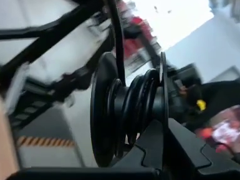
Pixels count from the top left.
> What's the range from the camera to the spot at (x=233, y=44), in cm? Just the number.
315.4
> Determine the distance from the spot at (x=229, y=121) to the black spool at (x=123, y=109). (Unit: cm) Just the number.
66.8
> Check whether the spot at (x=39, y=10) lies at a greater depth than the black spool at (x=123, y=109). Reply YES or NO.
YES
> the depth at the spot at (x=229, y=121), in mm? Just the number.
662
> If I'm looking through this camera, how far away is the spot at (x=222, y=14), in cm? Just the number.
335.9
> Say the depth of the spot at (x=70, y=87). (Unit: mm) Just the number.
816
